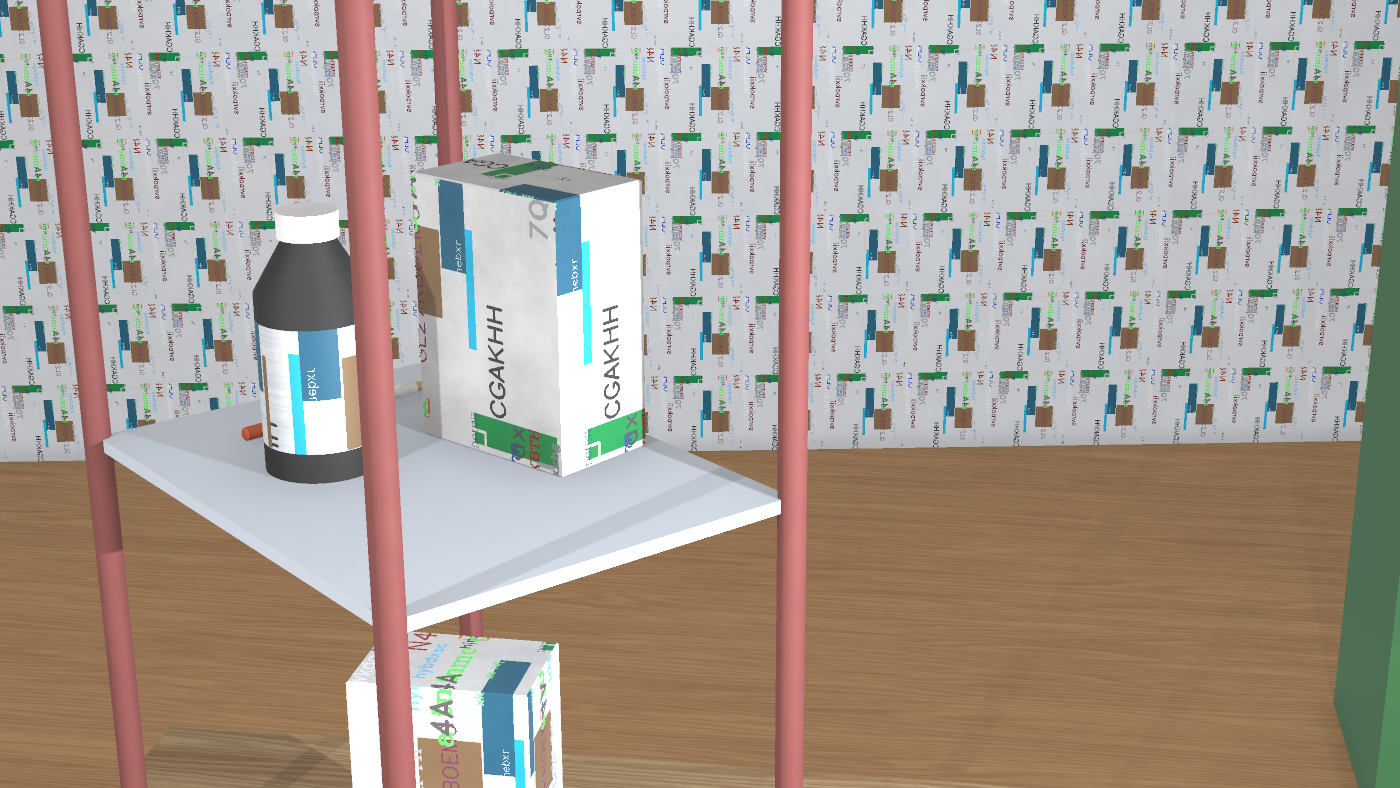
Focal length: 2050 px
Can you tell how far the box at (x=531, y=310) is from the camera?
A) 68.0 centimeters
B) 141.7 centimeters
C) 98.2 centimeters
C

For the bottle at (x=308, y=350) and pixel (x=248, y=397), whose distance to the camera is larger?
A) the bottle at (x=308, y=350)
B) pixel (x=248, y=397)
B

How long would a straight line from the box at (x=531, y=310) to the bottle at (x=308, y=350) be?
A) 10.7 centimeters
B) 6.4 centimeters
A

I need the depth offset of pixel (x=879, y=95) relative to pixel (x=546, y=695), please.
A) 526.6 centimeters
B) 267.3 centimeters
B

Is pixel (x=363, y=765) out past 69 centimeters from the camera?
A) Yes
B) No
A

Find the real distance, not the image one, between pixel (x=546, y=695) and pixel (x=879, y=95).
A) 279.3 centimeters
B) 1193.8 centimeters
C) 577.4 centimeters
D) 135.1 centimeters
A

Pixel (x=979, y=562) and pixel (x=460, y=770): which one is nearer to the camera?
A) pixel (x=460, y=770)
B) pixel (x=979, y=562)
A

